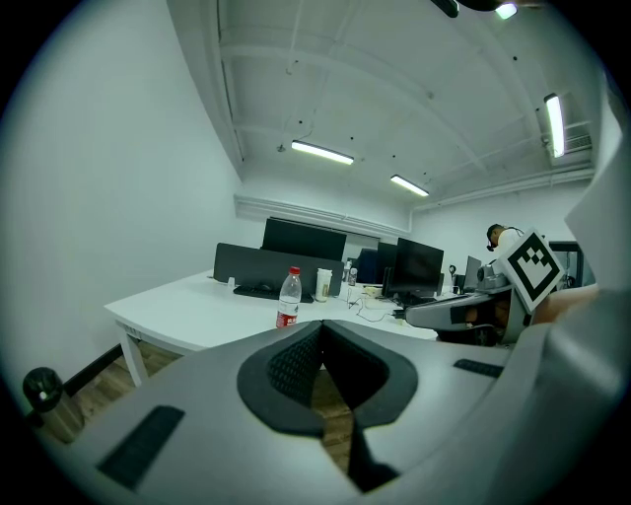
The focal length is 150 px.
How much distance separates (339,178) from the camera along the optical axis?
387.5 cm

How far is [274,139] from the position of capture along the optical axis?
2786mm

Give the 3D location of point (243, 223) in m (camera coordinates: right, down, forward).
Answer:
(-1.837, -0.688, 3.456)

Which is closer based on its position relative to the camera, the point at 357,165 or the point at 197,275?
the point at 197,275

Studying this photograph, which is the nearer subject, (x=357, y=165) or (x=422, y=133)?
(x=422, y=133)

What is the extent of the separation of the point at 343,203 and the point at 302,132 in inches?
79.62

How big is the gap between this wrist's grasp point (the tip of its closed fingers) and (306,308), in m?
0.670

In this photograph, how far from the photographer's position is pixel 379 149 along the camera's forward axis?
8.911ft

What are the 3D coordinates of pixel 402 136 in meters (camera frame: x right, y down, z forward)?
(1.667, -2.227, 2.235)

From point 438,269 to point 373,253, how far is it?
840 millimetres

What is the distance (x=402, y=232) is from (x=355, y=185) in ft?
6.551

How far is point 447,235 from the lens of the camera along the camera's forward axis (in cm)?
312.6

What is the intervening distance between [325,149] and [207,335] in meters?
2.927

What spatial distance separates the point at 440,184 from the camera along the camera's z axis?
10.600 feet

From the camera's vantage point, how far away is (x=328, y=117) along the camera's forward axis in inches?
85.30

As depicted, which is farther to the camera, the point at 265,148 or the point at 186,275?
the point at 265,148

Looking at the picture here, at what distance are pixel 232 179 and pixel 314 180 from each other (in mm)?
2012

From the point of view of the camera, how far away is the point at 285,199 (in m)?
3.531

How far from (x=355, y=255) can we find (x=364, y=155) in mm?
2614

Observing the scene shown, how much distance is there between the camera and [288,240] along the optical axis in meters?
1.038

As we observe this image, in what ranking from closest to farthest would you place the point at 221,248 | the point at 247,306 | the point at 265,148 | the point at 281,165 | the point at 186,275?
the point at 247,306 → the point at 221,248 → the point at 186,275 → the point at 265,148 → the point at 281,165

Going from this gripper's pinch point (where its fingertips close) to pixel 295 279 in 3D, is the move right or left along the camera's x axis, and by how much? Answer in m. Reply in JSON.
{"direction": "left", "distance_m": 0.073}

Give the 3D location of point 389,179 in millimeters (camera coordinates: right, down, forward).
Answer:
(1983, -1958, 3585)

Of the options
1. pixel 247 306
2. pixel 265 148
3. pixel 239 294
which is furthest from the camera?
pixel 265 148

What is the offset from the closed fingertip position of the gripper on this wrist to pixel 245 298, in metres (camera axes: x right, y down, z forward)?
(-0.375, 0.189, 0.589)

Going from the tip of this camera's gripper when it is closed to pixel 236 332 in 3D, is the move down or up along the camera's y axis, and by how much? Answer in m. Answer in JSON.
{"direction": "down", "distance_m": 0.202}

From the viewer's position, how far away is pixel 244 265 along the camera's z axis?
843 mm
